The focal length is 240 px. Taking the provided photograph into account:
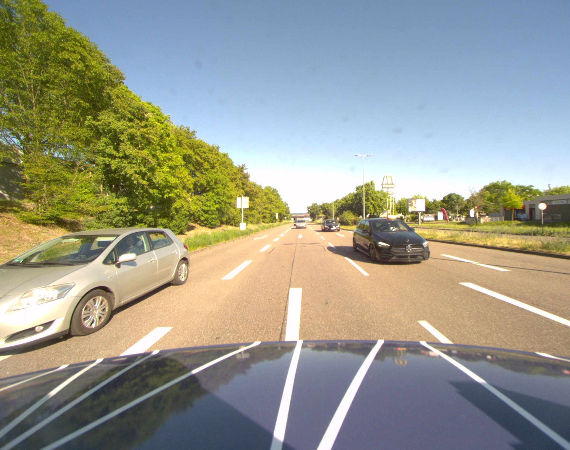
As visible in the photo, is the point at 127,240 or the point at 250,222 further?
the point at 250,222

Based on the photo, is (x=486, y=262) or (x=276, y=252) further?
(x=276, y=252)

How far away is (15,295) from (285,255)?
29.0ft

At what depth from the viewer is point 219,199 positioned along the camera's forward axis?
94.6ft

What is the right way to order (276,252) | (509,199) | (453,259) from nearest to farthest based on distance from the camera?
(453,259), (276,252), (509,199)

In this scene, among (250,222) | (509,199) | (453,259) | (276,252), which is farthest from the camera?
(250,222)

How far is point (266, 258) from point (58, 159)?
50.0ft

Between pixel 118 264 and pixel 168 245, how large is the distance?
5.82 ft

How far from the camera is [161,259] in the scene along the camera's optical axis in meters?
5.54

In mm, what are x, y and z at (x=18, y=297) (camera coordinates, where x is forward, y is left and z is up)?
(3215, 3293, -897)

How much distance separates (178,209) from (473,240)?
19.8 metres

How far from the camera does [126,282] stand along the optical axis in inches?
174

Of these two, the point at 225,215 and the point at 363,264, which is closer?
the point at 363,264

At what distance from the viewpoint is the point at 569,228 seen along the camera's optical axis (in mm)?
22721

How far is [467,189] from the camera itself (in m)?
35.5

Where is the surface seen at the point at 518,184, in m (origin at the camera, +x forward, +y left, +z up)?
(57.95, -60.62, 10.54)

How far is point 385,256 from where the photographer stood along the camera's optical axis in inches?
300

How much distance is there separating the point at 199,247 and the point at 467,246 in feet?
45.8

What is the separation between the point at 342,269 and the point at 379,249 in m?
1.49

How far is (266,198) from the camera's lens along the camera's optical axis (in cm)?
7144

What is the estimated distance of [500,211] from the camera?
182 ft

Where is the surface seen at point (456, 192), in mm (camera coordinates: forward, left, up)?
(58917, -44606, 8431)

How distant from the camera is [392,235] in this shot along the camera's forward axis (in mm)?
8492
